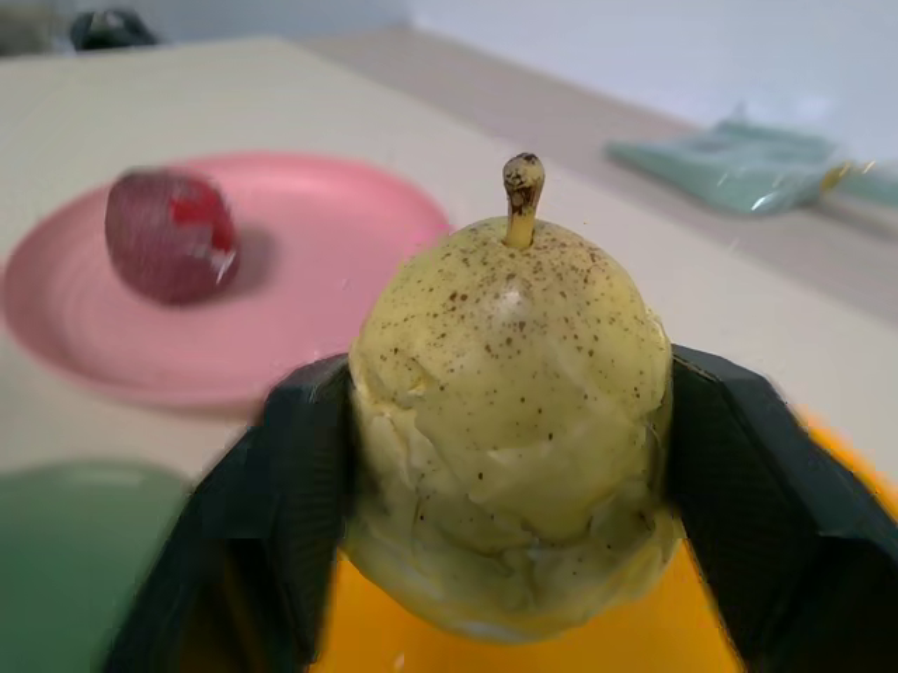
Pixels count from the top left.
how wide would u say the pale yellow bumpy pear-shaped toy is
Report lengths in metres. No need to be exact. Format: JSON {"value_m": 0.05}
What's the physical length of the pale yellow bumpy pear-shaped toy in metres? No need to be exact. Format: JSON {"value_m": 0.07}
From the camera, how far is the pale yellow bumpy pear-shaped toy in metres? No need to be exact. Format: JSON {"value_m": 0.07}
